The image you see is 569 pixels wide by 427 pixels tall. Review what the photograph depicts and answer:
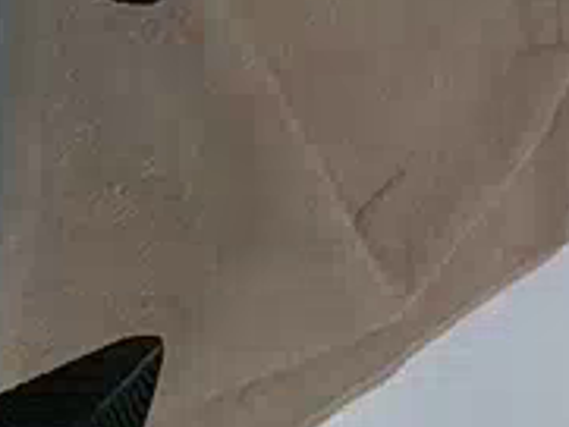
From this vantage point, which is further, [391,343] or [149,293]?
[391,343]

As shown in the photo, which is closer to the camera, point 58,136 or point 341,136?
point 58,136

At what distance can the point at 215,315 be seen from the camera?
31.9cm

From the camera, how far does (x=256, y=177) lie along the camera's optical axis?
31.6 cm

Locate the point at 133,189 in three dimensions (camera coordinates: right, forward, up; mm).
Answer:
(-61, 304, 10)

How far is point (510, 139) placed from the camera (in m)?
0.390

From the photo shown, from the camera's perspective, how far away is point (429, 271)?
361 millimetres

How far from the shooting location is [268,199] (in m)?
0.318

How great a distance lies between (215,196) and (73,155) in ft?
0.194

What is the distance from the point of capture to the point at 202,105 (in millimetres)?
308

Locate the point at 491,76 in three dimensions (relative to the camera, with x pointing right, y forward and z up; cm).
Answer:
(12.5, 39.4, 8.2)

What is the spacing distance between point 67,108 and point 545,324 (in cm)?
34.3

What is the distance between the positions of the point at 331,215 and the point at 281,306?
1.89 inches

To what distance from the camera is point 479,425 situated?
44.3 centimetres

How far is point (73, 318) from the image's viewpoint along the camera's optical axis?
30.2 centimetres

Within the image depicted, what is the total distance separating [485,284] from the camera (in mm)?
416

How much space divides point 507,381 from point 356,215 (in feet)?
0.602

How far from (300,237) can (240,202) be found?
32 mm

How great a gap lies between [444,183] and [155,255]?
0.527 ft

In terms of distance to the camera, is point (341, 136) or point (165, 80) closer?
point (165, 80)

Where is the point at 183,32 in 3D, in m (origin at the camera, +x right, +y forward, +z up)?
(-0.042, 0.301, 0.077)
